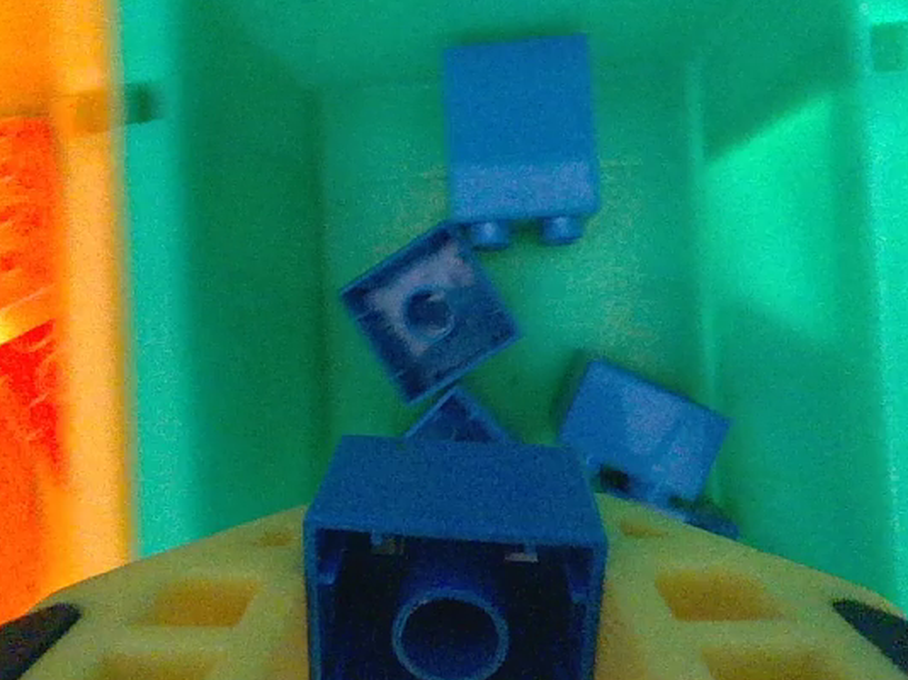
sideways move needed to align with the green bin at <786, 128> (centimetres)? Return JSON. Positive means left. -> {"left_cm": -5.9}
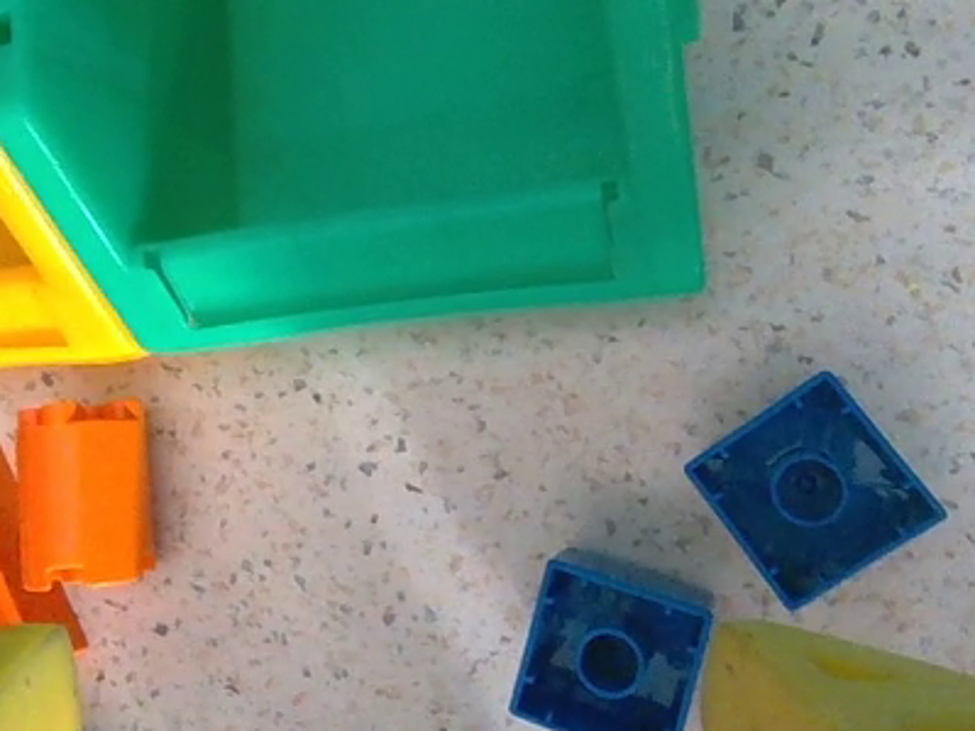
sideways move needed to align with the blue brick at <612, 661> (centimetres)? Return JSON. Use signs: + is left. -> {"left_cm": -4.4}
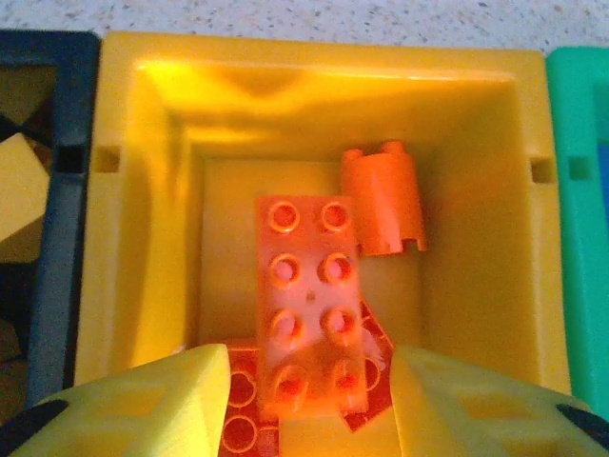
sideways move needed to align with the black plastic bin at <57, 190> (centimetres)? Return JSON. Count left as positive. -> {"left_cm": 6.2}
